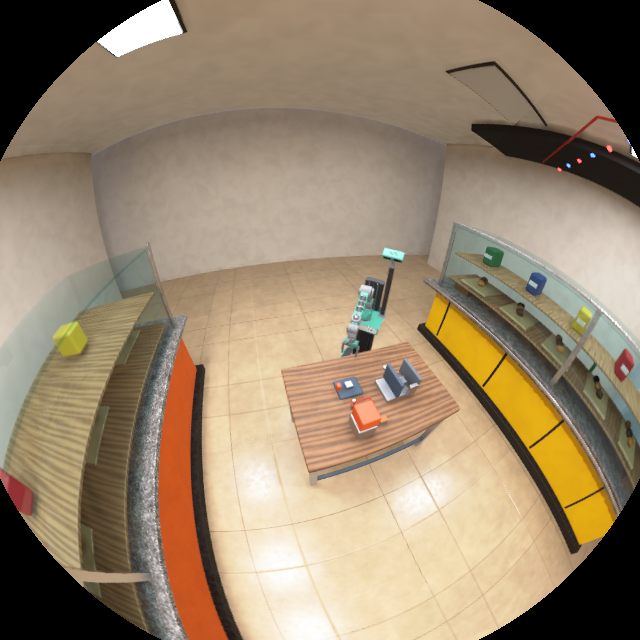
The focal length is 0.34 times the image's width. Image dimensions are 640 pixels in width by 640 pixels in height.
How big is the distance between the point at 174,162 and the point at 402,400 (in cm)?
646.0

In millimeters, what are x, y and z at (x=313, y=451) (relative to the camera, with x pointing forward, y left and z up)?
(1204, 42, -843)

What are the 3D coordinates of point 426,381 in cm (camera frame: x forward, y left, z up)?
(166.9, -92.9, -53.6)

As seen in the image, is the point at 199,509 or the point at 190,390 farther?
the point at 190,390

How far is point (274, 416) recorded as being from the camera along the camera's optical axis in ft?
7.41

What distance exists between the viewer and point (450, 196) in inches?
189.95

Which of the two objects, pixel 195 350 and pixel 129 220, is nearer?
pixel 195 350

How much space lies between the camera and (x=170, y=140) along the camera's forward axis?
300.9 centimetres

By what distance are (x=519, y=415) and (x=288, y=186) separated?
651.0 cm

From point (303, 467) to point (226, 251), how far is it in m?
5.41

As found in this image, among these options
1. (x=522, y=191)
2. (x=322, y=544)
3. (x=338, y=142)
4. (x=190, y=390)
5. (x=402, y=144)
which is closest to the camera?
(x=322, y=544)

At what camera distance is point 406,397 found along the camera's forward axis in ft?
5.07

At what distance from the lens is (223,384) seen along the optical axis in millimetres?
2562

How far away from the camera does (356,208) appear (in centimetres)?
566.0

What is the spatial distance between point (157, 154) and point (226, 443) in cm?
631.4

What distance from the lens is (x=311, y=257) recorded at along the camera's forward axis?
621.0cm

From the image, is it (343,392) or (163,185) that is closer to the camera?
(343,392)

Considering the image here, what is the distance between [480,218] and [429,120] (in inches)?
110.41

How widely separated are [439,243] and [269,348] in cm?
600.1

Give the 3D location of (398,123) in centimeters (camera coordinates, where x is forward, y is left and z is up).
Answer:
(356.3, -198.3, 496.3)

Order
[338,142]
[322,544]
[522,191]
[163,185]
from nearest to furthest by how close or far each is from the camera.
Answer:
[322,544] < [522,191] < [163,185] < [338,142]

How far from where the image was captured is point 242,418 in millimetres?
2196

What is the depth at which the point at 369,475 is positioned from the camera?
1713mm
